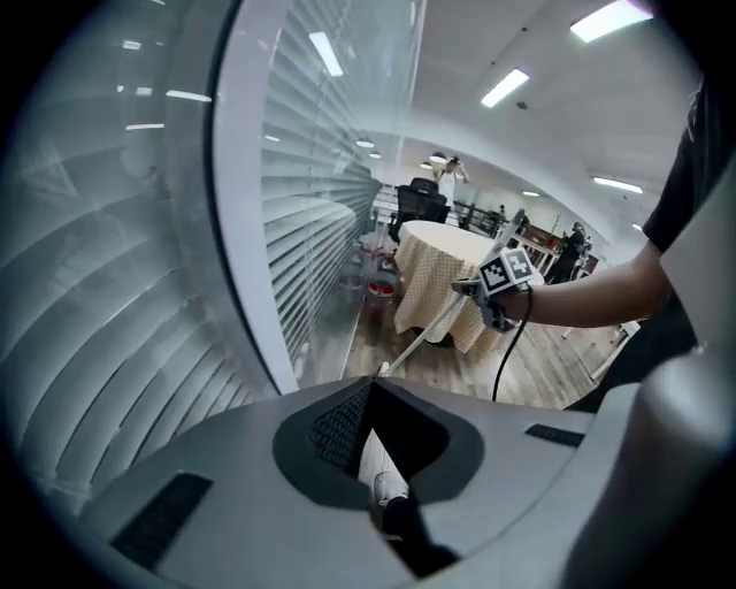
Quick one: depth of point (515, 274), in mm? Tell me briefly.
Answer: From the lens, point (515, 274) is about 253 mm away.
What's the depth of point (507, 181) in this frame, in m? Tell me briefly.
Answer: Measured from the camera, point (507, 181) is 3.198 m away.
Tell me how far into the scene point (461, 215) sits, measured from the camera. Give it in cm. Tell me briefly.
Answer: The estimated depth of point (461, 215) from the camera is 420.8 cm.
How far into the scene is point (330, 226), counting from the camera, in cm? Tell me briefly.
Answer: Along the camera's viewing axis, point (330, 226) is 35.4 cm out.
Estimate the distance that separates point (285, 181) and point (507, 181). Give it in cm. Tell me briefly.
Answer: Point (285, 181) and point (507, 181) are 533.5 cm apart.
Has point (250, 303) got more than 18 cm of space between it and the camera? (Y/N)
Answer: N
